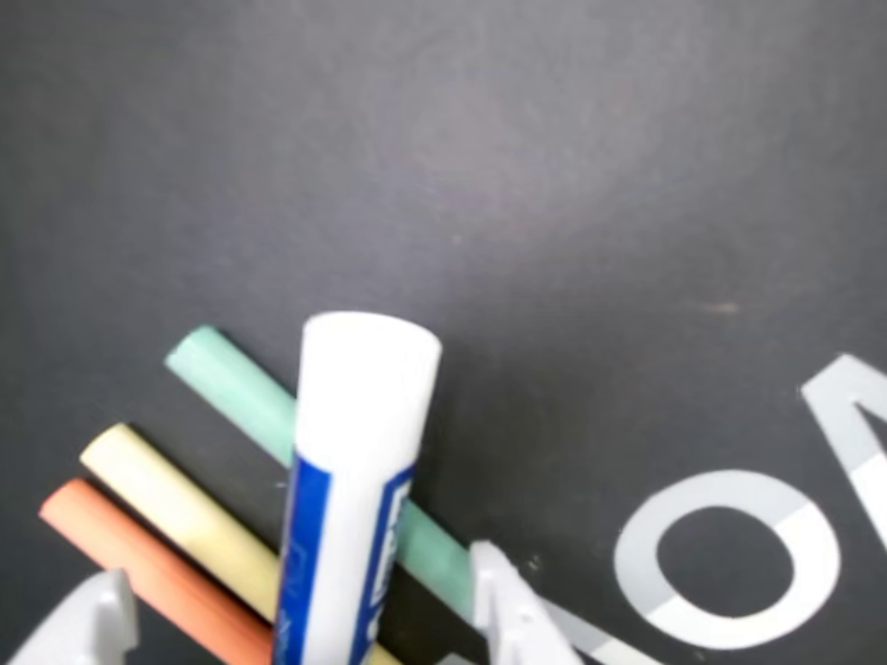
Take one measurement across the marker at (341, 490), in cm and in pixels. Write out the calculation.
Real span ≈ 1.6 cm
Edge pixels: (291, 485), (406, 497)
Span in pixels = sqrt((406 - 291)^2 + (497 - 485)^2) = 116 px
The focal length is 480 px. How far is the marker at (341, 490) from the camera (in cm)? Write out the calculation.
Distance from the camera = focal length * real span / span in pixels = 480 * 1.6 / 116 = 6.6 cm
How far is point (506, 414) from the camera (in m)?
0.087
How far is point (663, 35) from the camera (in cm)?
6.8
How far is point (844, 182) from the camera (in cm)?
7.1
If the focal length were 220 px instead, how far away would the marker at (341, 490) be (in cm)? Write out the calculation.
Distance from the camera = focal length * real span / span in pixels = 220 * 1.6 / 116 = 3.0 cm
